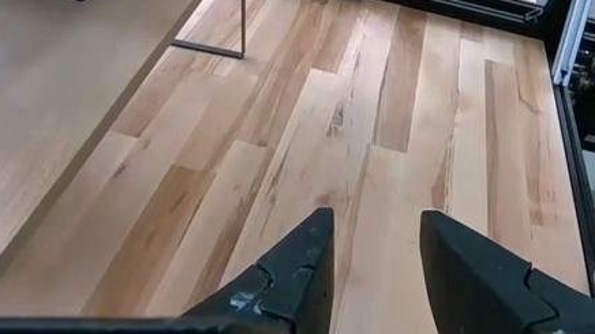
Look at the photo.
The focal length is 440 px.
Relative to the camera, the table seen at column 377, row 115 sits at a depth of 51.4 centimeters.
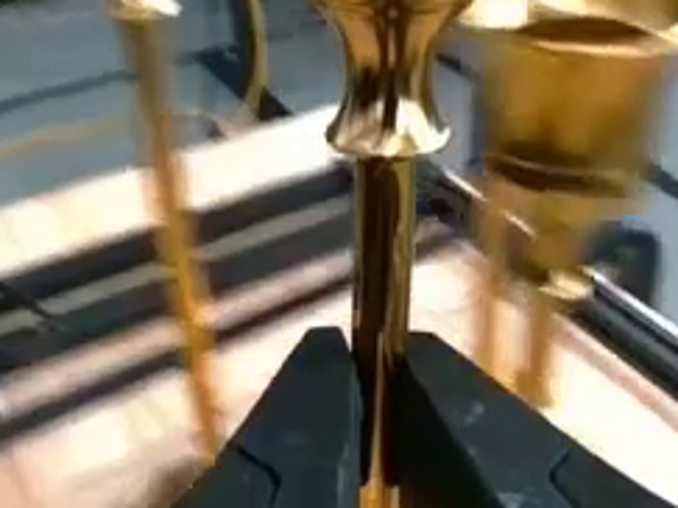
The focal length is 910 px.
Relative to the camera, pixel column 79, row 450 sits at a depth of 46.3 centimeters.
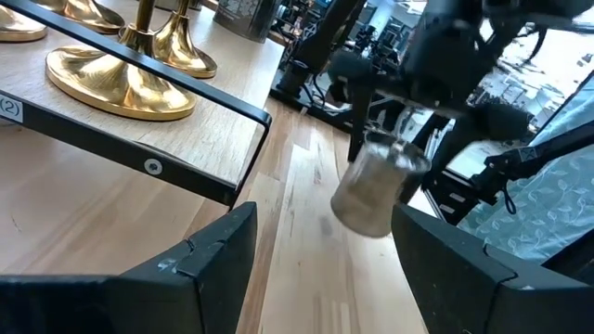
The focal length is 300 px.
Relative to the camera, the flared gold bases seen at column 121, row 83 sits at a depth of 13.8 centimeters.
